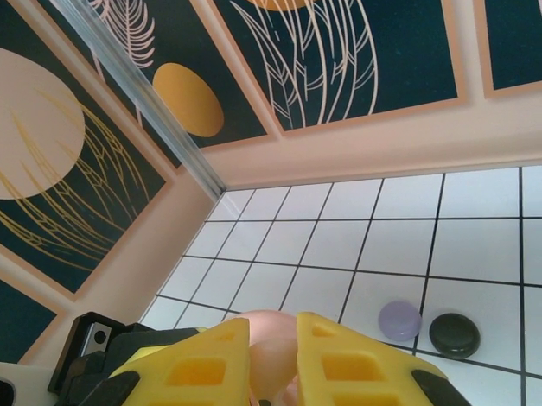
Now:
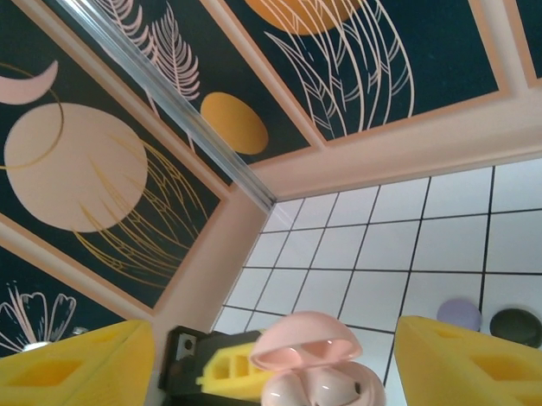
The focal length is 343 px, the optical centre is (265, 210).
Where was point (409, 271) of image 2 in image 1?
[354, 271]
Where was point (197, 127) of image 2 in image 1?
[147, 99]
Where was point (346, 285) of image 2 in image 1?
[289, 281]
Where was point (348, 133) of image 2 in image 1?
[307, 125]
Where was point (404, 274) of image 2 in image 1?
[349, 273]
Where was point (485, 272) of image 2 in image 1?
[428, 276]
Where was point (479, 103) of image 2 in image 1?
[438, 108]
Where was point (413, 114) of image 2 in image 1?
[374, 112]
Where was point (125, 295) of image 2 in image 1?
[42, 276]
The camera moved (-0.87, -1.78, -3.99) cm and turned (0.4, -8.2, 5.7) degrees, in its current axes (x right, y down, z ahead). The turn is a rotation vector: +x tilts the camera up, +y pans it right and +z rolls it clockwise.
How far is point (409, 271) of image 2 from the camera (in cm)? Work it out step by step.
Match in image 1: (354, 271)
Lens distortion: small
Without the rotation = (354, 271) rotated by (-0.4, 8.2, -5.7) degrees = (415, 264)
Disparity in y = 264 - 271 = -7 px, too small to triangulate
Estimated depth ≈ 52.1 cm
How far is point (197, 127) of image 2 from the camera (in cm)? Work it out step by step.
Match in image 1: (147, 99)
Lens distortion: small
Without the rotation = (147, 99) rotated by (-0.4, 8.2, -5.7) degrees = (190, 115)
Disparity in y = 115 - 127 = -12 px
Pixels from centre = 115 - 210 = -95 px
Depth = (focal length * move down - pixels from centre * move ahead) / disparity = (343 * (-1.78) - (-95) * (-3.99)) / (-12) = (-610.54 - 379.05) / (-12) = -989.59 / (-12) = 82.5 cm
